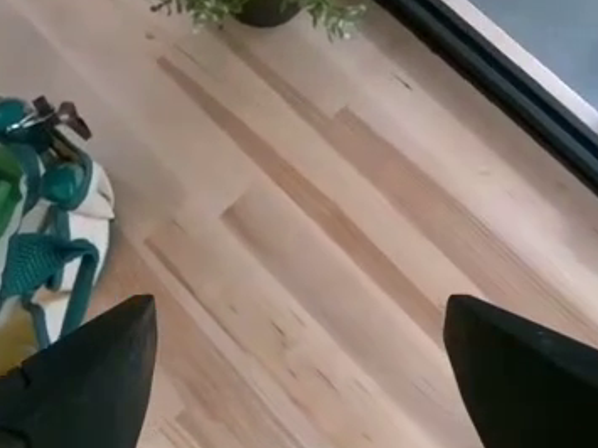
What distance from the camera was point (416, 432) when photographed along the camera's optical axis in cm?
33.7

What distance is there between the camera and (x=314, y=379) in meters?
0.34

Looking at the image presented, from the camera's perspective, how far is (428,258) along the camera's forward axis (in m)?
0.35

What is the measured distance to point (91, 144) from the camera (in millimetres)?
366

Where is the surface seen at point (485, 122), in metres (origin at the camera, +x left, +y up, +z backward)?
(-0.122, 0.067, -0.369)

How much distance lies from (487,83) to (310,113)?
116 millimetres

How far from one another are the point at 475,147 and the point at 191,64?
0.658 ft

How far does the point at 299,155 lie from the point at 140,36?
14.4 cm

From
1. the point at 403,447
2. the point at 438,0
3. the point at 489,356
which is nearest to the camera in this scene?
the point at 489,356

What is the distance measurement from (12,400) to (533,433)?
0.07 metres

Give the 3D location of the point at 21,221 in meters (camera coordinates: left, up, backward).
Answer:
(0.117, 0.001, -0.220)

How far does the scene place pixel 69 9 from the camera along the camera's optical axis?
1.256 feet

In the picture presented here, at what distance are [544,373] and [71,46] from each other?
38.8 cm

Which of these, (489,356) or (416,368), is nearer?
(489,356)

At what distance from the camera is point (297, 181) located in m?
0.36

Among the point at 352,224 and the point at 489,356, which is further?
the point at 352,224

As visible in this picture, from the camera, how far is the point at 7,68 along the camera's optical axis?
0.38m

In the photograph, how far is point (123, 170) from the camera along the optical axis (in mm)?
363

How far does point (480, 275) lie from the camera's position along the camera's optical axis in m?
0.35

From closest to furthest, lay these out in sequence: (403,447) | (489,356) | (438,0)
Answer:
1. (489,356)
2. (403,447)
3. (438,0)

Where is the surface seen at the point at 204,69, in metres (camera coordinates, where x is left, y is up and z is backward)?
(0.066, 0.108, -0.376)

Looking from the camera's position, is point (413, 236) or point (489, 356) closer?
point (489, 356)

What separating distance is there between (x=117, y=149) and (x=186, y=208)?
2.54 inches
